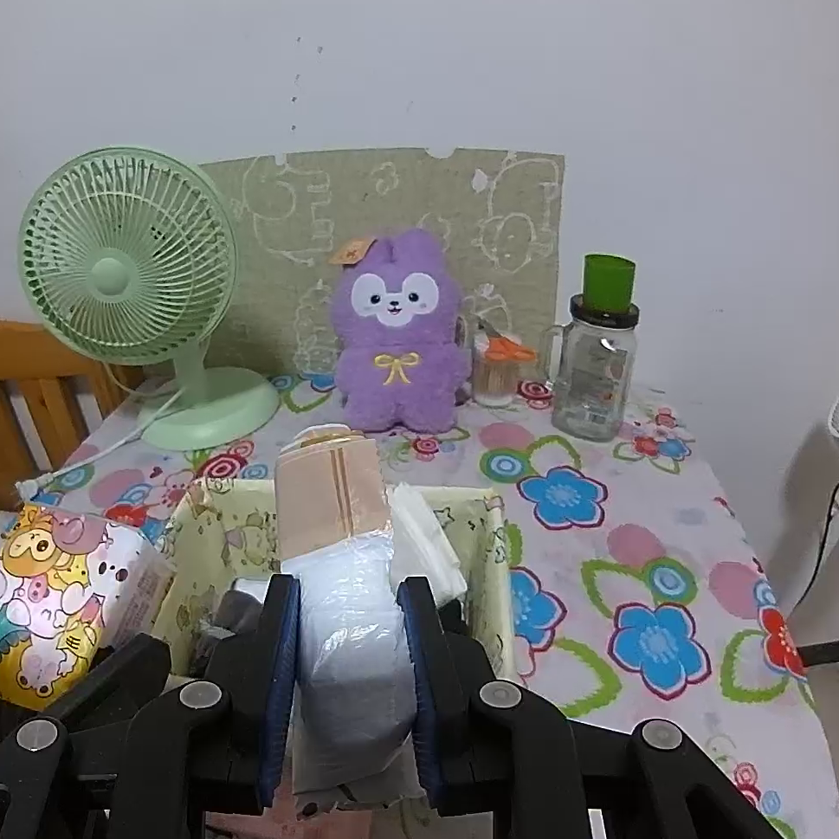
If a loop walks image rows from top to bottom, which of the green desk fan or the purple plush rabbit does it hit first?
The green desk fan
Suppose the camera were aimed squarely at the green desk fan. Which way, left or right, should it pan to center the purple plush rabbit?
Right
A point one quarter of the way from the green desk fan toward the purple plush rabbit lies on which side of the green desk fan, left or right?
Right
